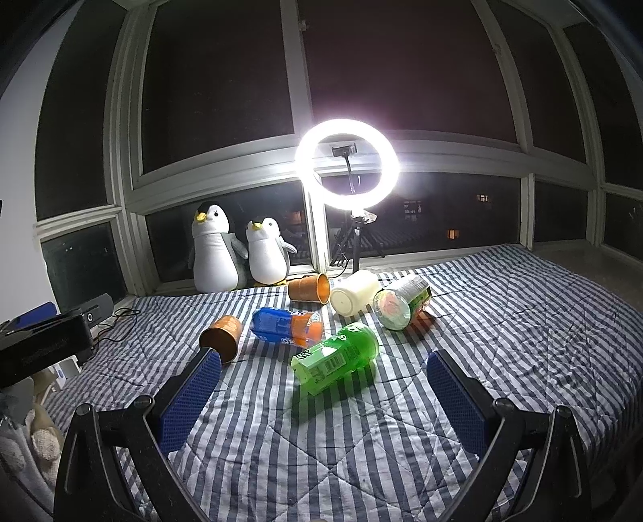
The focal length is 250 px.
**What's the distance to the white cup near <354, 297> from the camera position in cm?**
49.8 centimetres.

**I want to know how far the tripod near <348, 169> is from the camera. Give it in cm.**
63.6 centimetres.

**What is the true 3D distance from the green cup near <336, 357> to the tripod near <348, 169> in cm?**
51.7 centimetres.

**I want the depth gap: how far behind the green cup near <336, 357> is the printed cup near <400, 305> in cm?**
10.3 centimetres.

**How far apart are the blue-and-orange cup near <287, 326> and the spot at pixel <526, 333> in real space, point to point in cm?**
45.2 centimetres.

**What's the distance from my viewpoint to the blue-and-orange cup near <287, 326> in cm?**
41.7 centimetres.

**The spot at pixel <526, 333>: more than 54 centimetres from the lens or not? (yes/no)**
No.

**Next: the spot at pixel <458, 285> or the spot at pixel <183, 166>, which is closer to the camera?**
The spot at pixel <458, 285>.

